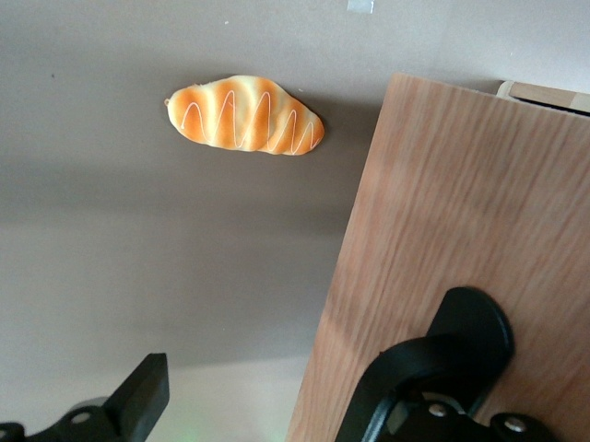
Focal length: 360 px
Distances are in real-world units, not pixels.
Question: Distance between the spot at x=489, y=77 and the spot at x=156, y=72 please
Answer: Around 33.2 cm.

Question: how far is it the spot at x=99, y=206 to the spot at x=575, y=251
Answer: Looks like 33.9 cm.

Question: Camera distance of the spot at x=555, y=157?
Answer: Depth: 10.9 cm.

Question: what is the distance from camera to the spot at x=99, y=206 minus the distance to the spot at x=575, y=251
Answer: About 21.8 cm further away.

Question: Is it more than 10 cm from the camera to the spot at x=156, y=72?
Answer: yes

